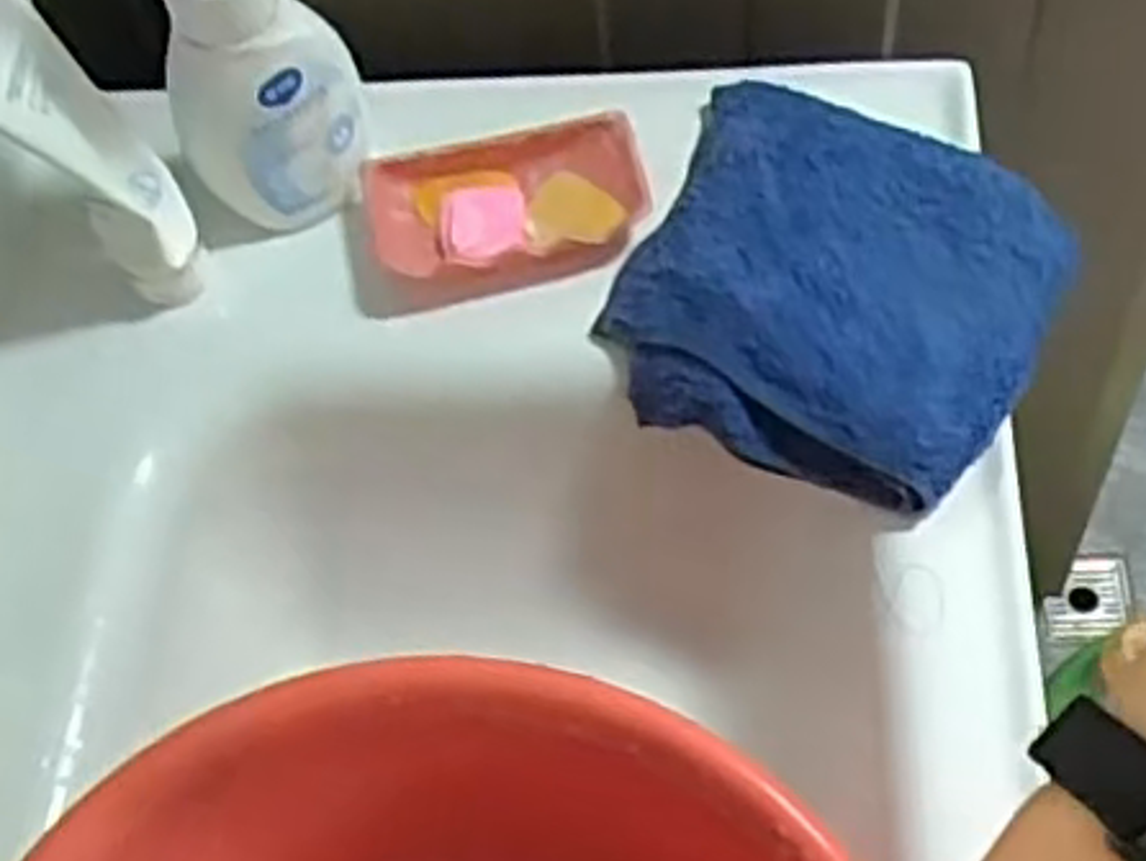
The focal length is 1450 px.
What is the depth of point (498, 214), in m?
0.664
